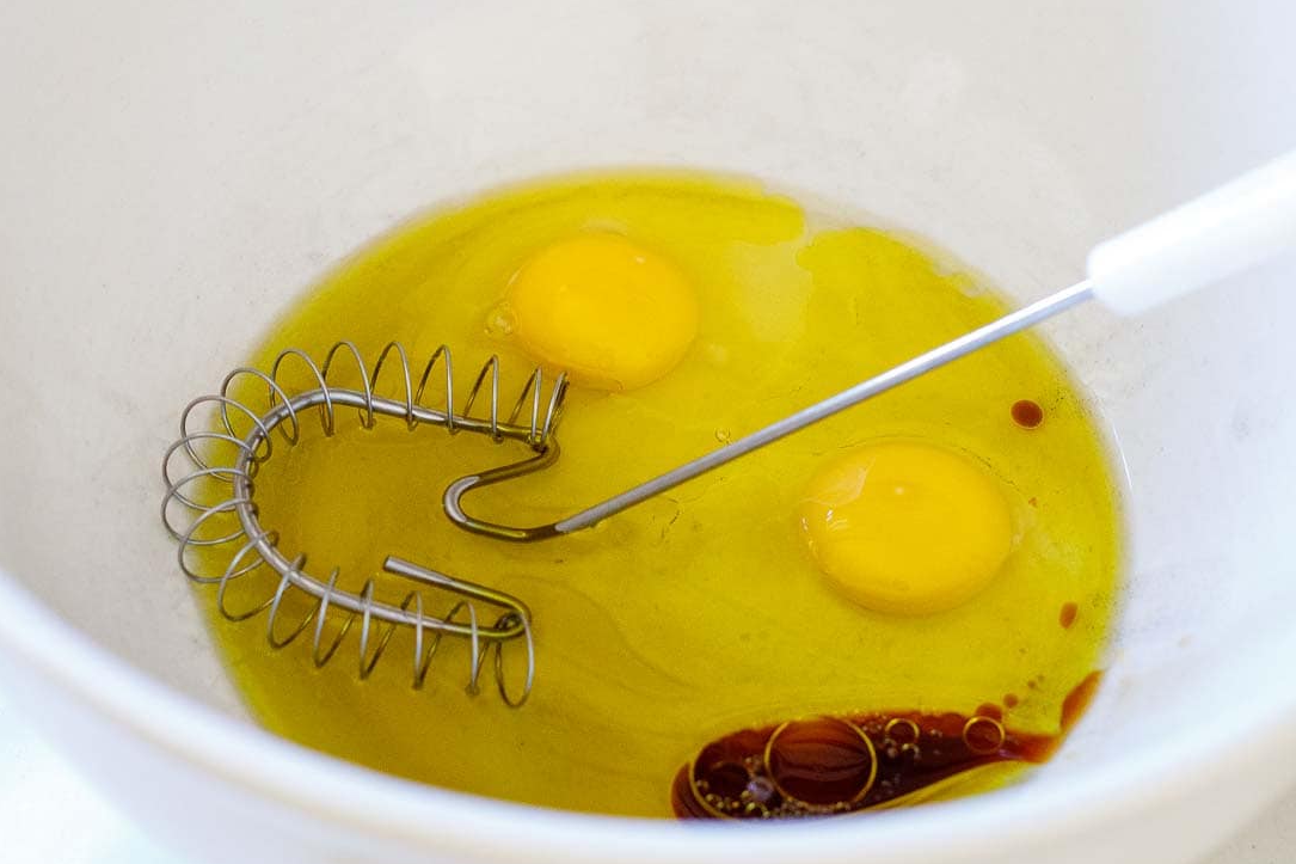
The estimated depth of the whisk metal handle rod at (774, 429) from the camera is 54.6 cm.
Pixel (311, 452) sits 57.6 cm from the camera.
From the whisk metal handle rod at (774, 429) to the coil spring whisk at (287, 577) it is 7.9 cm.
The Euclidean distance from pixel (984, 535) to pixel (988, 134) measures 8.1 cm.
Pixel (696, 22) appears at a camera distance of 62.4 cm.
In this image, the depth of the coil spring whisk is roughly 54.0 cm.
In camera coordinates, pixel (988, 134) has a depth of 61.2 cm.
